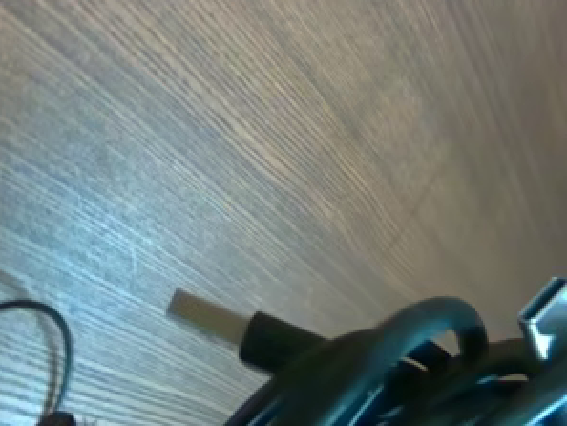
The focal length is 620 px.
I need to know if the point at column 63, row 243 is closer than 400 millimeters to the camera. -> yes
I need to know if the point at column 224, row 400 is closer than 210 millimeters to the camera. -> no
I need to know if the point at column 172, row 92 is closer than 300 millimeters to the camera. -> yes
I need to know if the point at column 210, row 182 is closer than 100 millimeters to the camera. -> no
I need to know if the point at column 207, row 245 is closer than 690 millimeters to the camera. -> yes
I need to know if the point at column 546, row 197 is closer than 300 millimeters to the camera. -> no
